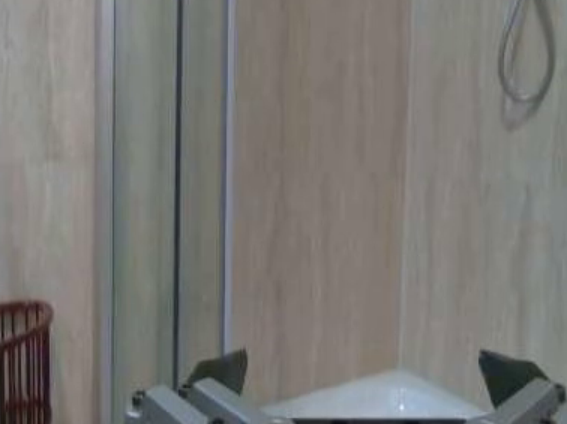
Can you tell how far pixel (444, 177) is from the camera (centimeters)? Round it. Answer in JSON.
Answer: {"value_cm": 131}
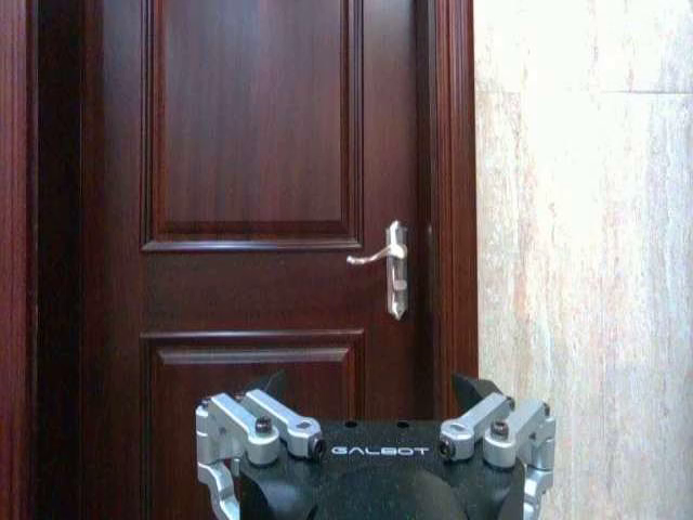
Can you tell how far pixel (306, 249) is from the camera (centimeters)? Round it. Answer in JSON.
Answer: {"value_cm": 71}
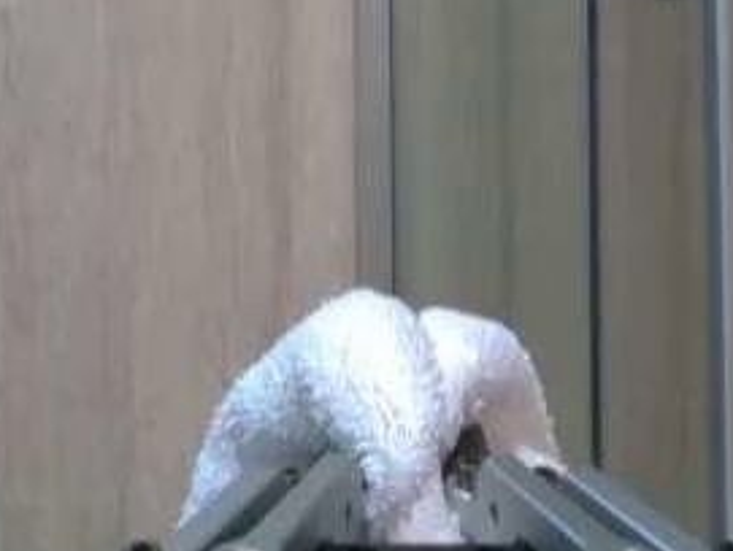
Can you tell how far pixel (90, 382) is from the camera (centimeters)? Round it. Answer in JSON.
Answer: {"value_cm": 87}
